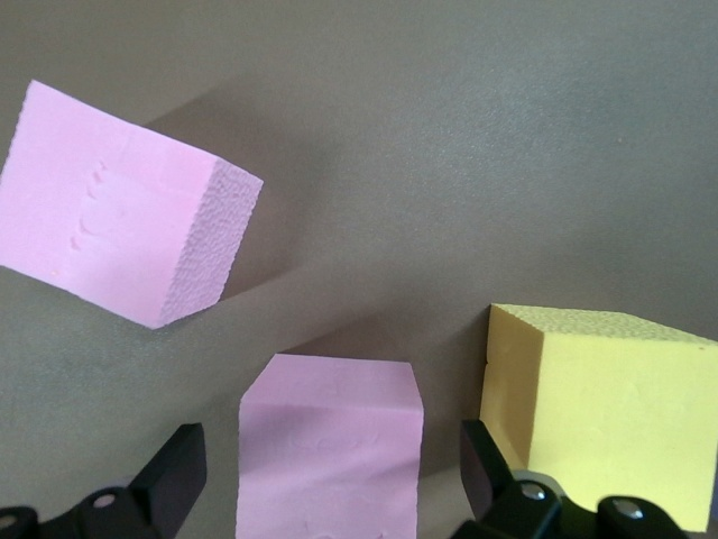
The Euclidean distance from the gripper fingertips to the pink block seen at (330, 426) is 25 mm.
